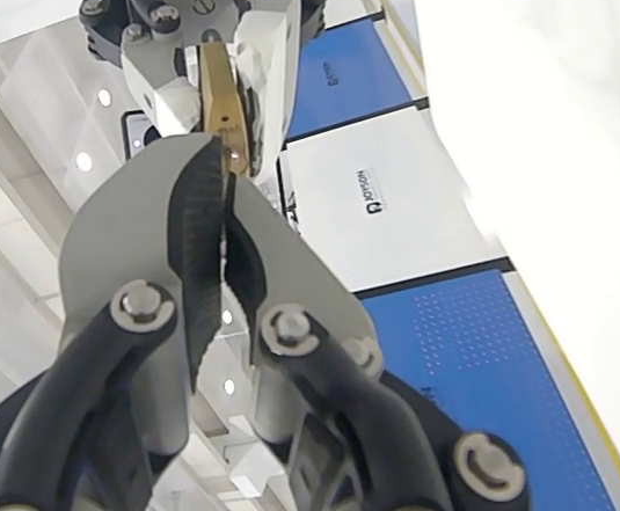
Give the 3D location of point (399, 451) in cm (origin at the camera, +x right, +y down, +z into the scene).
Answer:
(1.1, 2.5, 7.7)

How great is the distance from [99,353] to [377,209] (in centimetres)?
318.3

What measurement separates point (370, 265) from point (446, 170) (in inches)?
31.16

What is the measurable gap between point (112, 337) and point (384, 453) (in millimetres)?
42

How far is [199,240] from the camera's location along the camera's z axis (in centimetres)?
10.9

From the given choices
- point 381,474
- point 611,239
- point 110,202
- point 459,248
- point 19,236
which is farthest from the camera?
point 19,236

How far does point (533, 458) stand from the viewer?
2239 millimetres

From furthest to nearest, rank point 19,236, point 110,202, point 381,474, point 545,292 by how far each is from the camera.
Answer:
point 19,236
point 545,292
point 110,202
point 381,474

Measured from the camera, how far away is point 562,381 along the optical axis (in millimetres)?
2405

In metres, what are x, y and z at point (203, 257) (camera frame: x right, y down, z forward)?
(-0.021, 0.001, 0.110)

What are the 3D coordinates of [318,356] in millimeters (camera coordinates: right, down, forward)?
(1, 15, 86)

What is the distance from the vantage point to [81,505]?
69 mm

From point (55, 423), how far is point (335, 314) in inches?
1.84

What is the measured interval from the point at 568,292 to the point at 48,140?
15.226ft

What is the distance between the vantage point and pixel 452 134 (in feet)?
2.362

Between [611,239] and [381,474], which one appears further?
[611,239]

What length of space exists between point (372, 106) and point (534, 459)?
2.418m

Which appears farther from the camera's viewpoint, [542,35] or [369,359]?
[542,35]

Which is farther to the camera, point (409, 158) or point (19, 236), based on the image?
point (19, 236)

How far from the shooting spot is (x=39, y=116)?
4.246m

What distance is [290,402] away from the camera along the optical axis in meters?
0.085

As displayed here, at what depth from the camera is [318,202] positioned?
11.092 ft

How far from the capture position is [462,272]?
2.822 meters
